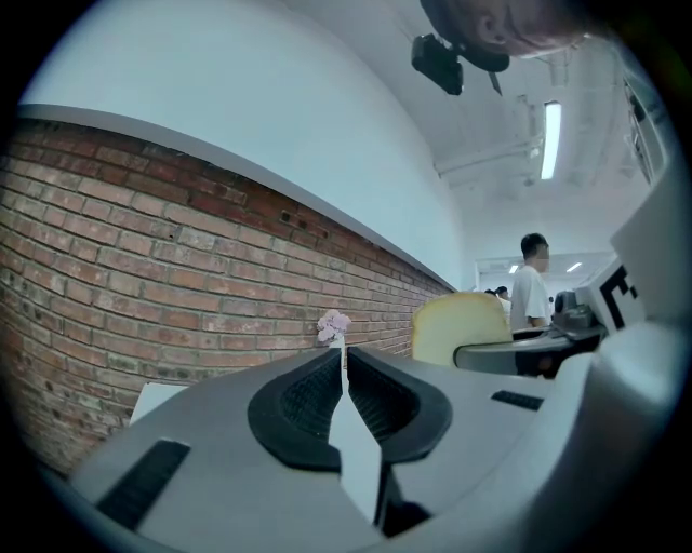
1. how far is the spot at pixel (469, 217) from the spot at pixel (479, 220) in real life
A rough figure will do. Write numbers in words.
twenty-two centimetres
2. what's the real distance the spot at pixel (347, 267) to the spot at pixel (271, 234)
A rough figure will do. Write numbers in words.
thirty-seven centimetres
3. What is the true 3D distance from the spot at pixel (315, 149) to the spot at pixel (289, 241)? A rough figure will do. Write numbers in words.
thirty-four centimetres
